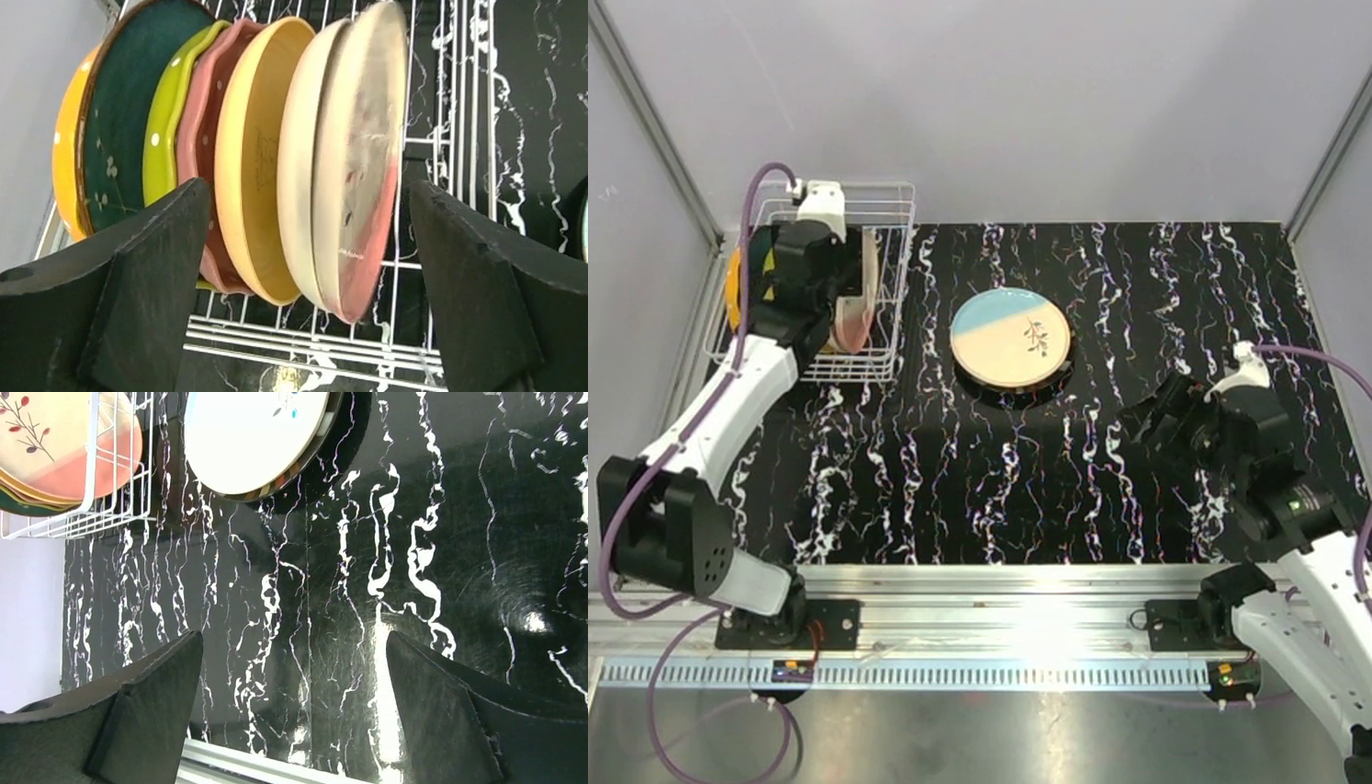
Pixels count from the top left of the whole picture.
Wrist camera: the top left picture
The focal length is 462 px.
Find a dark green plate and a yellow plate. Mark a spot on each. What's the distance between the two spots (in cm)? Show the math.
Dark green plate: pixel (130, 112), depth ~ 28.7 cm
Yellow plate: pixel (253, 153), depth ~ 24.7 cm
Gap in the image plane ~ 8.6 cm
Depth gap = 28.7 - 24.7 = 4.0 cm
Distance = sqrt(gap in the image plane**2 + depth gap**2) = sqrt(8.6**2 + 4.0**2) = 9.5 cm
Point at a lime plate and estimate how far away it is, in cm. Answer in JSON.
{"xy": [167, 124], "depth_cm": 25.3}
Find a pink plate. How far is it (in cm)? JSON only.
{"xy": [202, 124], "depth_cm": 25.3}
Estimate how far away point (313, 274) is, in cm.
24.4
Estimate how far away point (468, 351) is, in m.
0.10
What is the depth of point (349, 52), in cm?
24.0
